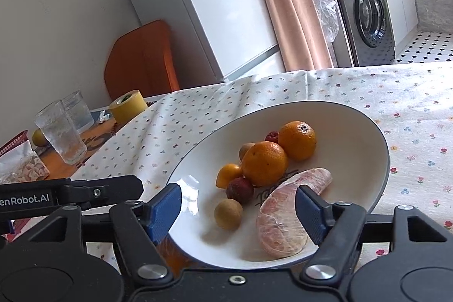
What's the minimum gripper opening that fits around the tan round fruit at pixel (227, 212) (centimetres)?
2.2
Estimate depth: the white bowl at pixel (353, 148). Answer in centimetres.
24.1
